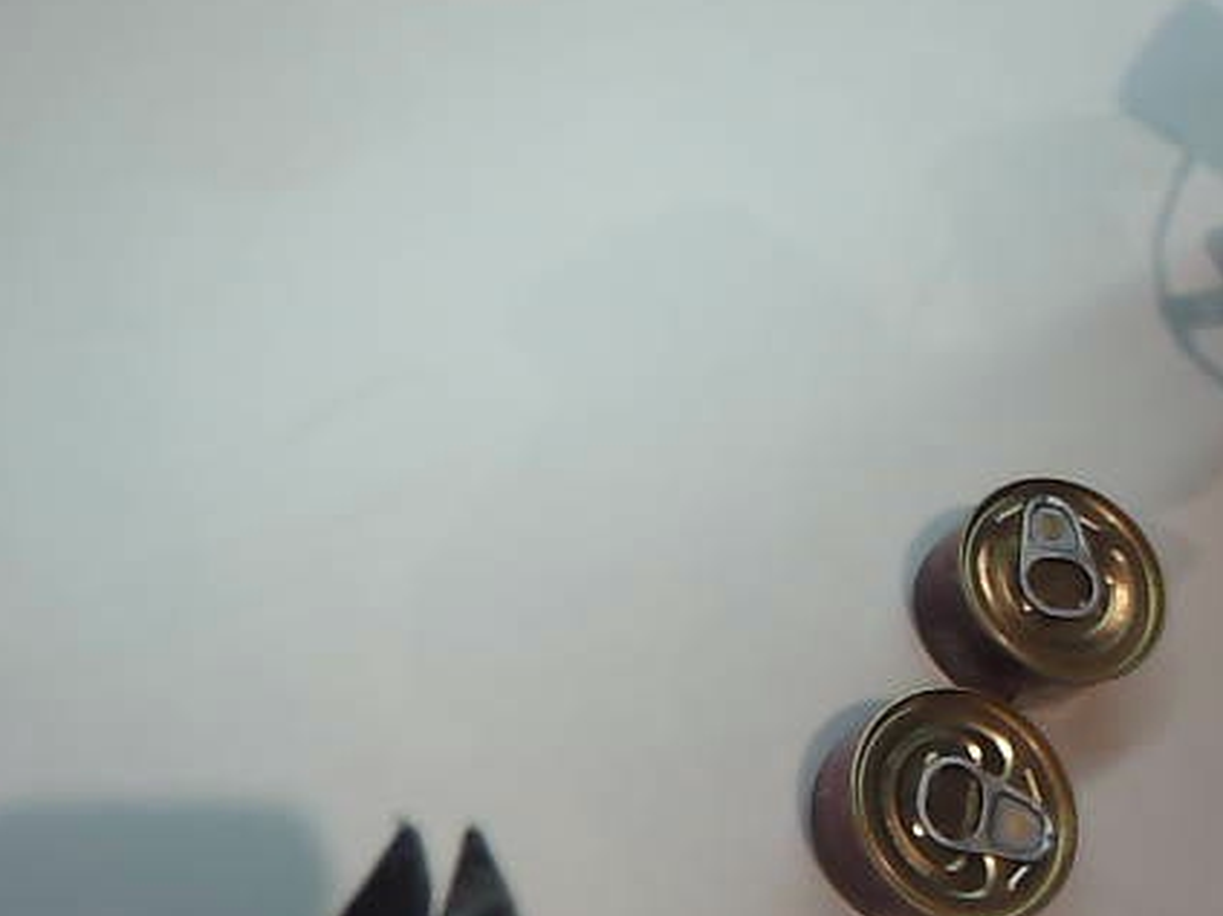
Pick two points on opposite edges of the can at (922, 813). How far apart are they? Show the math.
Real size ~ 6.2 cm
Opposite edges: (811, 823), (1073, 800)
Apparent size = sqrt((1073 - 811)**2 + (823 - 800)**2) = 263 px
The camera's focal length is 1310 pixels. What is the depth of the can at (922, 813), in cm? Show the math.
Distance from the camera = focal length * real size / apparent size = 1310 * 6.2 / 263 = 30.9 cm
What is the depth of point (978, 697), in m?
0.318
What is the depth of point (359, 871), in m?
0.318
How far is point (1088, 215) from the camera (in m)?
0.435
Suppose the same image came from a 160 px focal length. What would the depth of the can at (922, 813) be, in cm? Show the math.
Distance from the camera = focal length * real size / apparent size = 160 * 6.2 / 263 = 3.8 cm
